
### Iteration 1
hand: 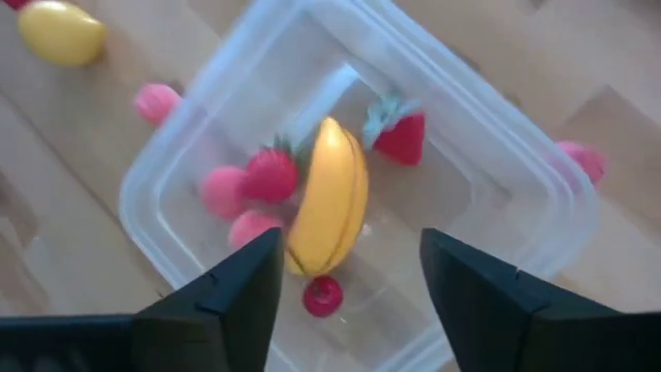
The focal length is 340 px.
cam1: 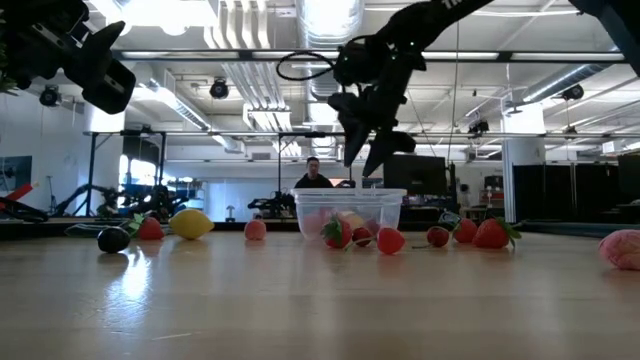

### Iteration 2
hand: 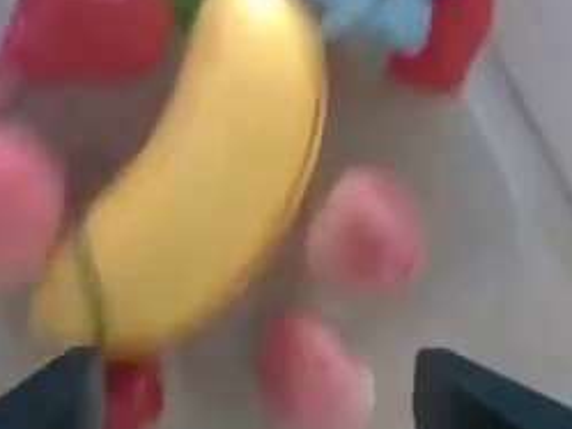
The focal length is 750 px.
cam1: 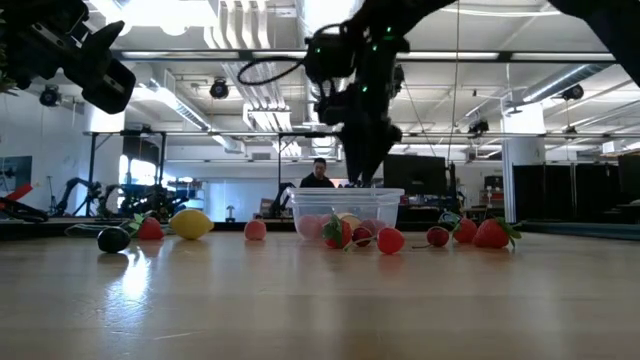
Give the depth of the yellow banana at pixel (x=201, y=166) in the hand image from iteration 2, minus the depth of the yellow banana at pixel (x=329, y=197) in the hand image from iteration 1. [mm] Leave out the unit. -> -33
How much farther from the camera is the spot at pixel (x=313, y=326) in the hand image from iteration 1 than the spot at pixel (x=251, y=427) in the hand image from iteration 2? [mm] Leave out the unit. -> 35

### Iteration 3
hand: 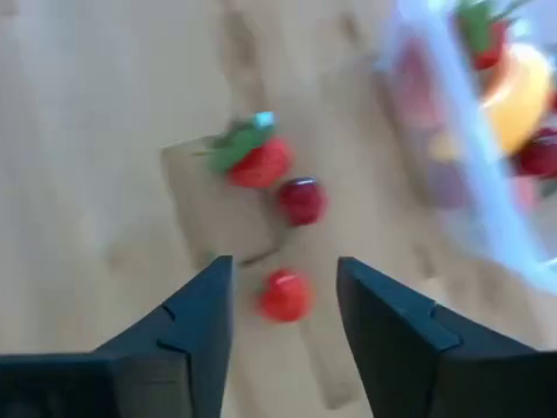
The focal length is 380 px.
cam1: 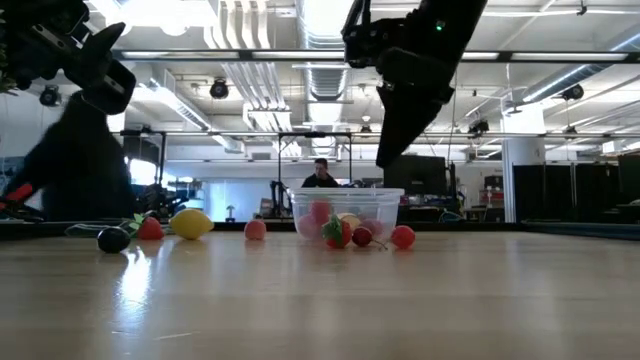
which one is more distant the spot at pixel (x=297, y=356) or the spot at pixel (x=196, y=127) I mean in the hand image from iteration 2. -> spot at pixel (x=297, y=356)
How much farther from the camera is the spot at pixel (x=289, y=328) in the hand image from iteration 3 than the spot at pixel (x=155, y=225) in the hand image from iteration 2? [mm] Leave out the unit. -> 39
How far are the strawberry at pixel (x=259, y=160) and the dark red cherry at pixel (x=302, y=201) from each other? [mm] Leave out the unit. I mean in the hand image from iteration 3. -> 31
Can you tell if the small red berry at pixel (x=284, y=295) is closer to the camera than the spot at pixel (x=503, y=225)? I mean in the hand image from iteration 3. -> No.
